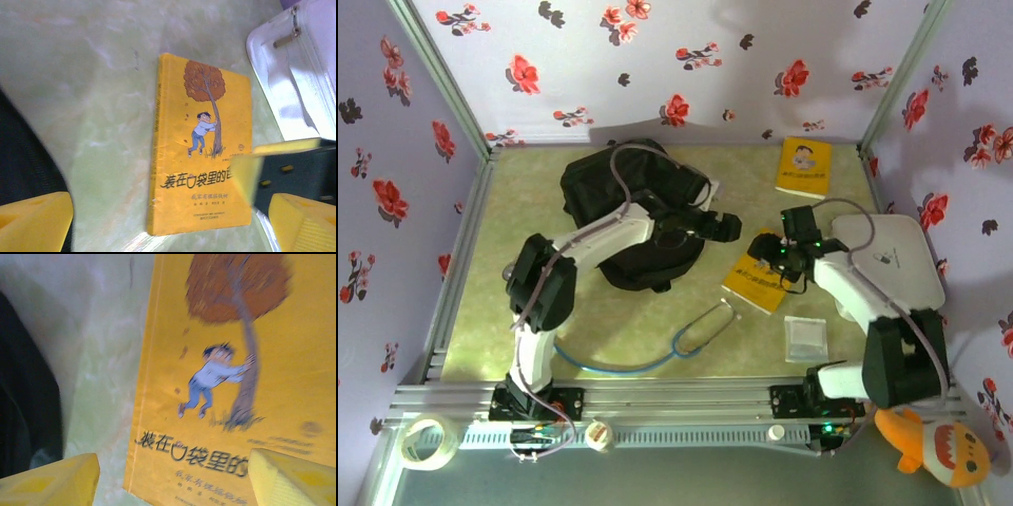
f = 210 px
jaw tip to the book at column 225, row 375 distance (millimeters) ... 71
